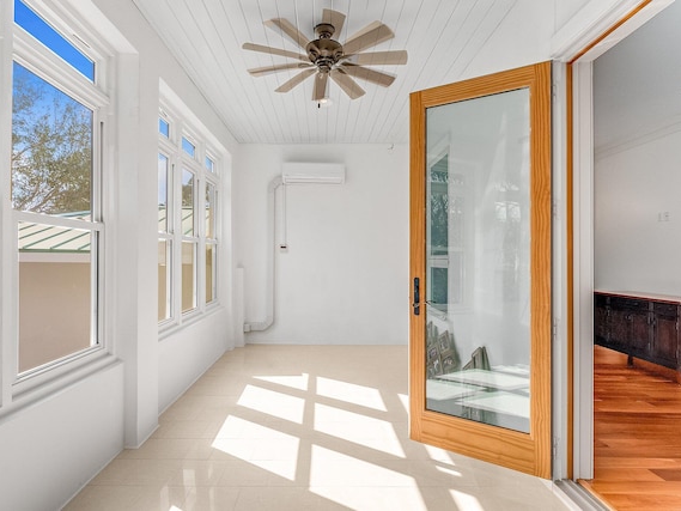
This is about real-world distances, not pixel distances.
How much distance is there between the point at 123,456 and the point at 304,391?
65.0 inches

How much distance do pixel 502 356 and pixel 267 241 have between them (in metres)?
3.96

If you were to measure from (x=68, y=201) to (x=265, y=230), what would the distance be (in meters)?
3.67

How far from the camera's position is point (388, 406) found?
3.51m

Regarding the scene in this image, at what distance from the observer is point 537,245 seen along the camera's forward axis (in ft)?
7.87

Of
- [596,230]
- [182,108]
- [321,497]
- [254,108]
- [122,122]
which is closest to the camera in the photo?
[321,497]

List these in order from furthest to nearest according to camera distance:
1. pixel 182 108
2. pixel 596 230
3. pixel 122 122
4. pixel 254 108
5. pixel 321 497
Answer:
pixel 596 230, pixel 254 108, pixel 182 108, pixel 122 122, pixel 321 497

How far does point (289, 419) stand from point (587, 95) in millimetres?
2903

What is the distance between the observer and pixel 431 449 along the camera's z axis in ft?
8.99

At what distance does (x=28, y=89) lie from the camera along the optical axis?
1981 mm

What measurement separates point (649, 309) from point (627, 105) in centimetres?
214

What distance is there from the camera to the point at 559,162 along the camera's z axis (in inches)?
92.1

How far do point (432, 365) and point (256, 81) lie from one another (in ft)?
9.48

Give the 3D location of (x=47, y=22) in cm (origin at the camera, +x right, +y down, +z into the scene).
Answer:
(-151, -120, 211)

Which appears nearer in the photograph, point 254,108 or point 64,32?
point 64,32

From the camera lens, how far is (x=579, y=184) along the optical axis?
2.32 m

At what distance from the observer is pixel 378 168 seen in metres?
6.02

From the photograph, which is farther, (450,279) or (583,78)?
(450,279)

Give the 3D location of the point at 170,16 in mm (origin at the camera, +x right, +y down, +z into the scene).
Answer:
(-1137, -1600, 2760)

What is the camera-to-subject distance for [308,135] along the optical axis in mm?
5585

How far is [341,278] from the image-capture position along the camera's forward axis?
236 inches

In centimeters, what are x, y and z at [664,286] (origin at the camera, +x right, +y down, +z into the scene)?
(375, 36, 493)

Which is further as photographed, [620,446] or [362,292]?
[362,292]
